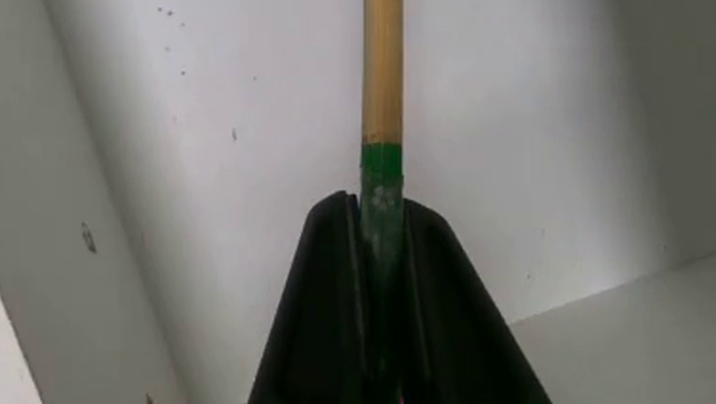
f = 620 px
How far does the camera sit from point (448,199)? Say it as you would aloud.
Twenty-seven centimetres
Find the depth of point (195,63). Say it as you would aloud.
Twenty-six centimetres
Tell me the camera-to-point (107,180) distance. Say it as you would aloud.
Twenty-six centimetres
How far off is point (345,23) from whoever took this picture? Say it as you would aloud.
Twenty-six centimetres
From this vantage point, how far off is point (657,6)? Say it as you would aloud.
Twenty-eight centimetres
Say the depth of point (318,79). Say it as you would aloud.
Twenty-six centimetres
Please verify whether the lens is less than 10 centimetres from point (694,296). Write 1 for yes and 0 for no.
0
